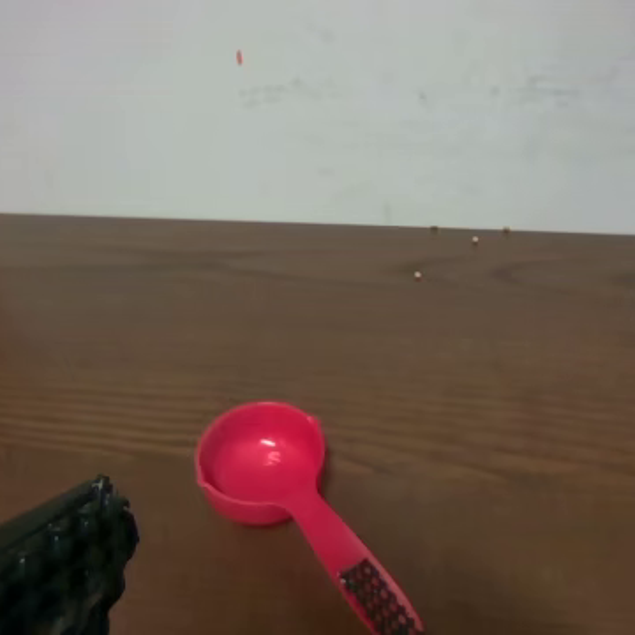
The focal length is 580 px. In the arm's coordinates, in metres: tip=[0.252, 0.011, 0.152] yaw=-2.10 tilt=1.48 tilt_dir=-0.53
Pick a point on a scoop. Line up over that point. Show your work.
Scoop: pixel (260, 452)
Going straight down, the gripper lands: below the image
Offset right in the image ≈ -0.077 m
Offset up in the image ≈ 0.165 m
Image right, in the arm's axes = (cos(yaw), sin(yaw)) = (cos(-2.10), sin(-2.10)) = (-0.505, -0.863)
Image up, in the arm's axes = (-sin(yaw), cos(yaw)) = (0.863, -0.505)
Move = offset right × image right + offset up × image up = -0.077 × (-0.505, -0.863) + 0.165 × (0.863, -0.505) = (0.181, -0.017) m
Goal = tip + move = (0.252, 0.011) + (0.181, -0.017) = (0.433, -0.006) m
Distance to move = √(0.181² + (-0.017)²) = 0.182 m
Lined up before moving (within 0.02 m)? 0.182 ≥ 0.02, so no
